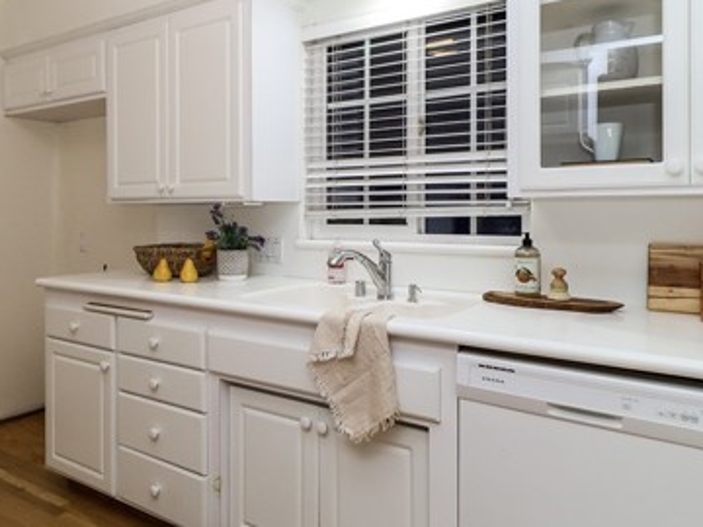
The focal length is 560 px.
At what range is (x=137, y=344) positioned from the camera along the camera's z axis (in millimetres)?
2164

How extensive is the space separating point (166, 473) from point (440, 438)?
1.13 metres

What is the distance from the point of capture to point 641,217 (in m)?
1.82

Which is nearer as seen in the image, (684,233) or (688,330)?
(688,330)

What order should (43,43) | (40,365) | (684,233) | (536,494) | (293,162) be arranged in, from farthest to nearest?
(40,365) > (43,43) > (293,162) > (684,233) > (536,494)

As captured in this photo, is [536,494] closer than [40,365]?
Yes

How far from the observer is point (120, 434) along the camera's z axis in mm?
2240

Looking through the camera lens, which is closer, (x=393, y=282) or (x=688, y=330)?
(x=688, y=330)

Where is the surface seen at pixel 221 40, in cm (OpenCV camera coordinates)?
(-54, -93, 231)

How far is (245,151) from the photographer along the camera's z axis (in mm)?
2287

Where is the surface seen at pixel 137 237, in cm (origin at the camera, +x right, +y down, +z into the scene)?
(-125, -15, 323)

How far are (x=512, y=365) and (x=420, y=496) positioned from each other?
19.1 inches

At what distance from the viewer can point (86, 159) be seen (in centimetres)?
342

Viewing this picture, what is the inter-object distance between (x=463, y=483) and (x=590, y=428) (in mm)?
370

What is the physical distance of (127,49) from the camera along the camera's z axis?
8.57 ft

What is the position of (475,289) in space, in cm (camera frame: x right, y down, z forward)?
(46, 10, 213)

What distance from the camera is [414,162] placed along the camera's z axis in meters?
2.32

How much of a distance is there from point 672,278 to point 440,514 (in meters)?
0.98

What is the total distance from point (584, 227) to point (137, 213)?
7.92ft

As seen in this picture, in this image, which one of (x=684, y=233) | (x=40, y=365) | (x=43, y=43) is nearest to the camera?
(x=684, y=233)

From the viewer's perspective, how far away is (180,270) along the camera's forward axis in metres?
2.50

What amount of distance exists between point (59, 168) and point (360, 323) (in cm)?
284

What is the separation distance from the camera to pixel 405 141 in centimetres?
235
